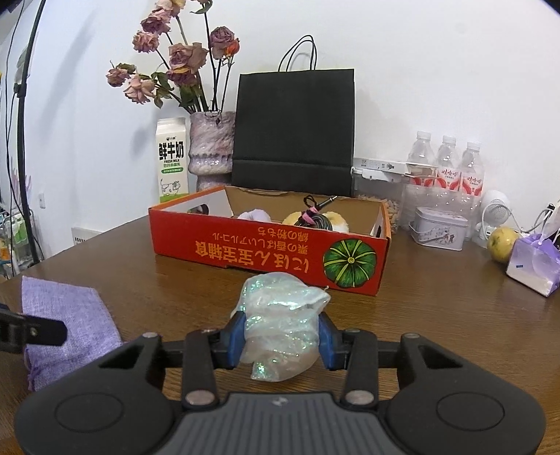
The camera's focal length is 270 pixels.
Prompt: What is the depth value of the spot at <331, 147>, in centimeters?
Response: In camera coordinates, the spot at <331, 147> has a depth of 49.7cm.

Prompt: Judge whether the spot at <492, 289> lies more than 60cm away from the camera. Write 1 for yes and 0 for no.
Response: 0

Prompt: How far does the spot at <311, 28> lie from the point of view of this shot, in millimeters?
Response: The spot at <311, 28> has a depth from the camera of 536mm.

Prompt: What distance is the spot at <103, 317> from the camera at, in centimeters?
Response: The spot at <103, 317> appears at a camera distance of 20.7cm.

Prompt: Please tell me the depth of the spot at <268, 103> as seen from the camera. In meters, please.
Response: In this image, the depth of the spot at <268, 103> is roughly 0.521m.

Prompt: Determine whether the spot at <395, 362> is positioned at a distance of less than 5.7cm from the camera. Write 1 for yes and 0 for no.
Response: 0

